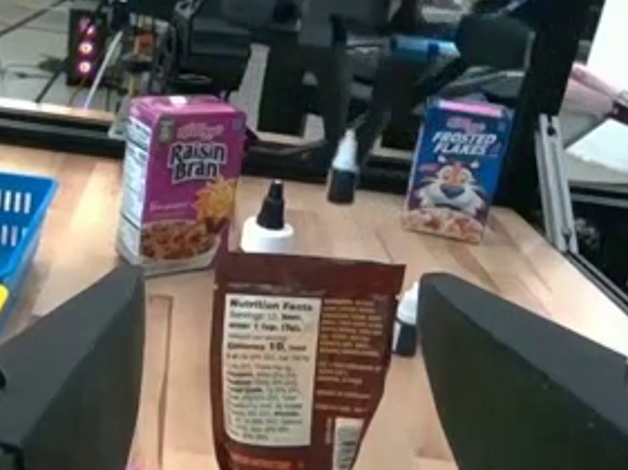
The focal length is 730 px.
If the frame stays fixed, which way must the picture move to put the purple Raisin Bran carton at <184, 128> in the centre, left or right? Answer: right
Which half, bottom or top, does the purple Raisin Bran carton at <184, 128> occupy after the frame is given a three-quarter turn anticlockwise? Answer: top
